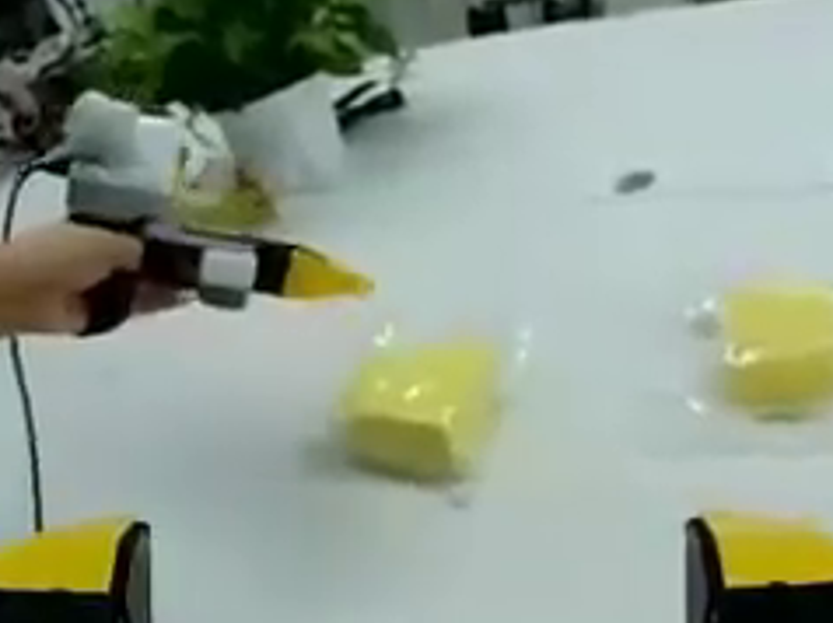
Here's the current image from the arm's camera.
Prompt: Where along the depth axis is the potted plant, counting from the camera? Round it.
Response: 0.79 m

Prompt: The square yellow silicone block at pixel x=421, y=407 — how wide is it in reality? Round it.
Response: 0.09 m

